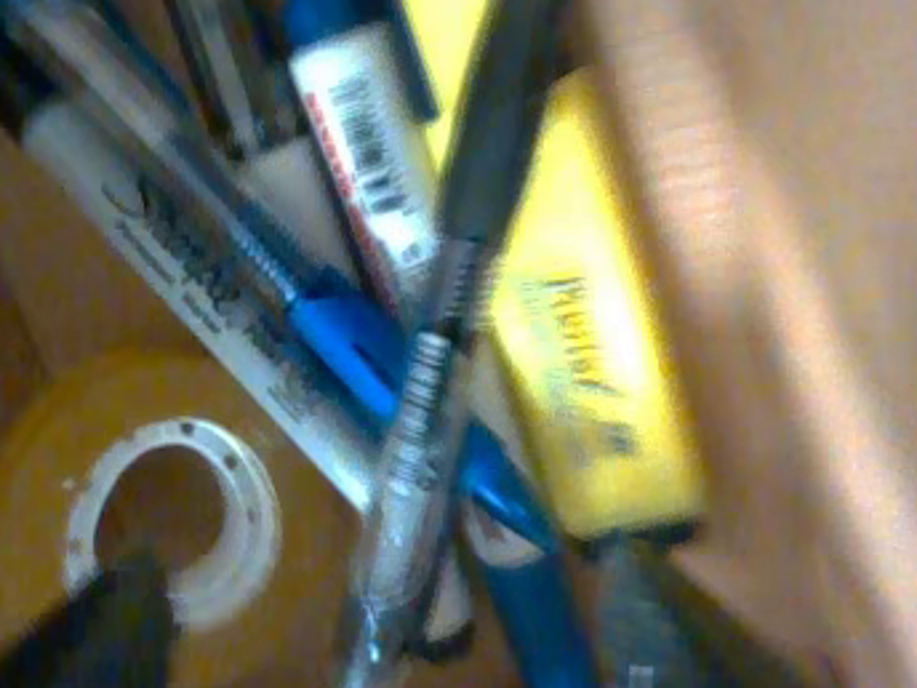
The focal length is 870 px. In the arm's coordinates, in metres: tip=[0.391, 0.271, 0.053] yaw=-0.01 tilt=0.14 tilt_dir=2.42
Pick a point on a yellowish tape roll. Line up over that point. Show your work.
Yellowish tape roll: at (150, 465)
Where the gripper would land: (418, 436)
Offset right in the picture ≈ -0.045 m
Offset up in the picture ≈ -0.013 m
Picture right, in the arm's axes = (cos(yaw), sin(yaw)) = (cos(-0.01), sin(-0.01)) = (1.000, -0.010)
Picture up, in the arm's axes = (-sin(yaw), cos(yaw)) = (0.010, 1.000)
Move = offset right * picture right + offset up * picture up = -0.045 * (1.000, -0.010) + (-0.013) * (0.010, 1.000) = (-0.045, -0.013) m
Goal = tip + move = (0.391, 0.271) + (-0.045, -0.013) = (0.346, 0.258) m
Distance to move = sqrt((-0.045)^2 + (-0.013)^2) = 0.047 m
Lined up before moving (within 0.02 m)? 0.047 >= 0.02, so no
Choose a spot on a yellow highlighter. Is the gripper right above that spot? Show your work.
Yellow highlighter: at (577, 321)
Where the gripper would land: (418, 436)
Offset right in the picture ≈ 0.023 m
Offset up in the picture ≈ 0.012 m
Picture right, in the arm's axes = (cos(yaw), sin(yaw)) = (cos(-0.01), sin(-0.01)) = (1.000, -0.010)
Picture up, in the arm's axes = (-sin(yaw), cos(yaw)) = (0.010, 1.000)
Move = offset right * picture right + offset up * picture up = 0.023 * (1.000, -0.010) + 0.012 * (0.010, 1.000) = (0.023, 0.012) m
Goal = tip + move = (0.391, 0.271) + (0.023, 0.012) = (0.414, 0.283) m
Distance to move = sqrt(0.023^2 + 0.012^2) = 0.026 m
Lined up (within 0.02 m)? 0.026 >= 0.02, so no
